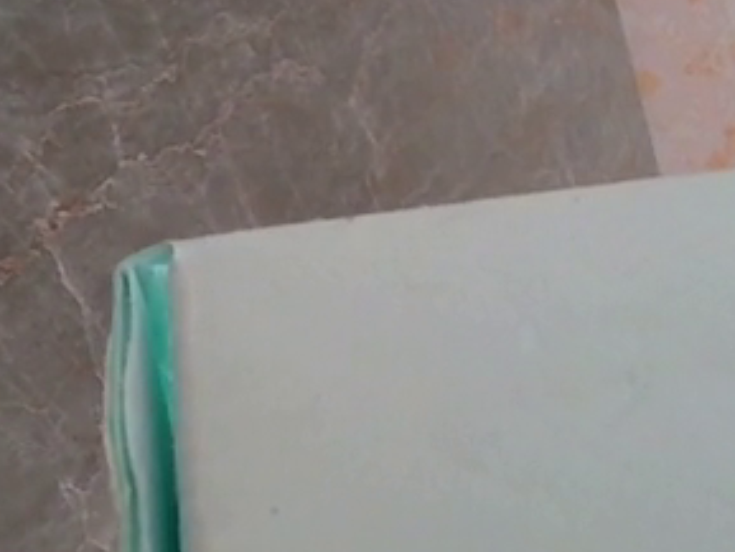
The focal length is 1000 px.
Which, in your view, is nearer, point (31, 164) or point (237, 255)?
point (237, 255)

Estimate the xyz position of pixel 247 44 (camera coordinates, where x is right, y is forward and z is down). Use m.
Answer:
(-0.033, 0.280, -0.063)

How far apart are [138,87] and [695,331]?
0.617ft

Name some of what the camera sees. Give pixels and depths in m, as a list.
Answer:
- box [614, 530]: 0.061 m

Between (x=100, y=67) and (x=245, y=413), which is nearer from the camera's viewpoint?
(x=245, y=413)

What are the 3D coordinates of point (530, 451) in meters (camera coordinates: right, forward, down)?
(0.010, 0.063, 0.011)

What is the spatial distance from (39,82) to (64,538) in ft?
0.311

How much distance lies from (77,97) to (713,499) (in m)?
0.183

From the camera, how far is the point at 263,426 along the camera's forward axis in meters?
0.061

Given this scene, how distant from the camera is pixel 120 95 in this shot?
22.9 centimetres

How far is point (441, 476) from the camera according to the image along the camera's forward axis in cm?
6.1

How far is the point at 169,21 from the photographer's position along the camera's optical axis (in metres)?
0.252

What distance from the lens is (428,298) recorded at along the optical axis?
68mm

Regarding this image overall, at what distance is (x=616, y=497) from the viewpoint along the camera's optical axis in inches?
2.45

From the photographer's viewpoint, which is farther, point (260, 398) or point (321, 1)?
point (321, 1)

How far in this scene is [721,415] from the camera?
2.60 inches

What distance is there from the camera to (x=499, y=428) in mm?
63
